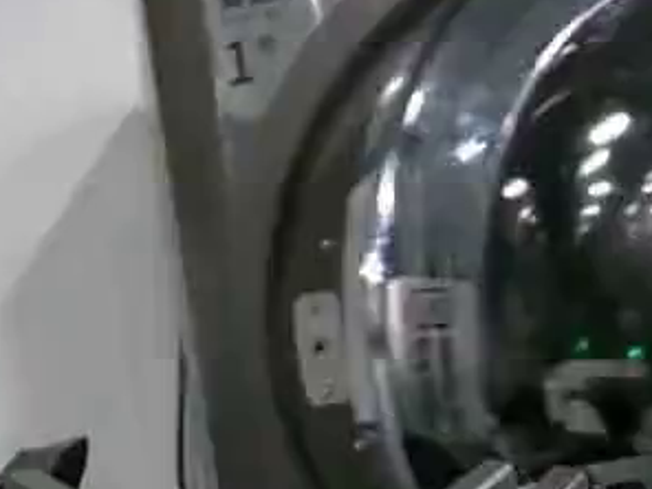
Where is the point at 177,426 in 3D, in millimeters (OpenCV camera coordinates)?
(-212, 258, 1003)

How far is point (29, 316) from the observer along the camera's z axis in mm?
994

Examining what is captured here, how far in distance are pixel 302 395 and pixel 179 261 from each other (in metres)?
0.134

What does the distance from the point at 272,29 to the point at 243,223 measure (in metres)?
0.143

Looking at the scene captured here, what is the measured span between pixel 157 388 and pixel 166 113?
0.568m

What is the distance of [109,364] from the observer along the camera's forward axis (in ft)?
3.274

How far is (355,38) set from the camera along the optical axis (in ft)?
1.790

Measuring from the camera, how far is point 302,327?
52.2 cm

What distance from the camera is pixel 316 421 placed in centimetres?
52.0

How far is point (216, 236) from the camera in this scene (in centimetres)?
52.7

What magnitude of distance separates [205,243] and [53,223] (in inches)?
22.83

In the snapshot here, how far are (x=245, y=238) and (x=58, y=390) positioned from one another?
59.5cm

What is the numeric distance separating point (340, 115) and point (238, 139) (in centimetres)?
7.6

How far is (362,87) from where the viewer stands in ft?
1.790

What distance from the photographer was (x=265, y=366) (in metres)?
0.520

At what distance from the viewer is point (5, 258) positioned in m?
1.003

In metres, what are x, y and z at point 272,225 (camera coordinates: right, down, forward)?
(-0.041, -0.013, 0.529)

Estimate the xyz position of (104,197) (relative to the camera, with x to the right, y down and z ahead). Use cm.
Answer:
(-32.4, -6.9, 103.3)
